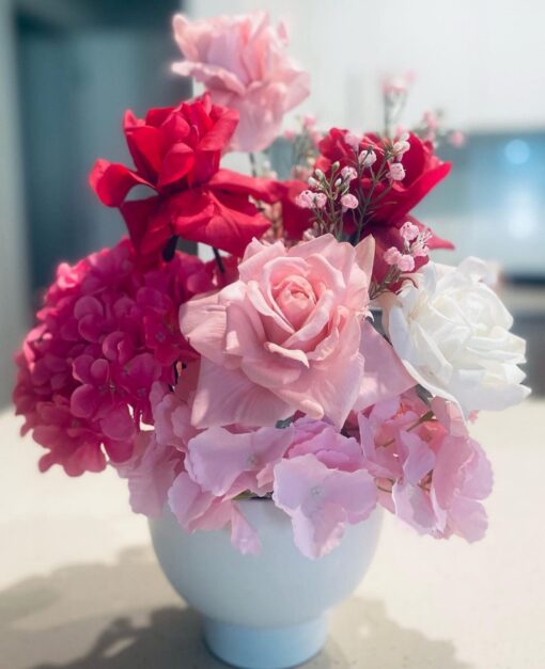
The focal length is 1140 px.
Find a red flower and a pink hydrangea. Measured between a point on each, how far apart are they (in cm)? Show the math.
Red flower: pixel (184, 181), depth ≈ 69.3 cm
Pink hydrangea: pixel (102, 353), depth ≈ 70.2 cm
Offset across the image ≈ 11.7 cm
Depth offset = 70.2 - 69.3 = 0.9 cm
Total distance = √(offset across the image² + depth offset²) = √(11.7² + 0.9²) = 11.7 cm
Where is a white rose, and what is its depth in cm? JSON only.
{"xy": [457, 337], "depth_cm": 64.8}
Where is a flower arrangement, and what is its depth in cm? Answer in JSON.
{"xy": [270, 320], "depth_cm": 62.6}
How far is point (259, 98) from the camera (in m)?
0.788
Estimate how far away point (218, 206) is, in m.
0.692
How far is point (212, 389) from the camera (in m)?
0.640
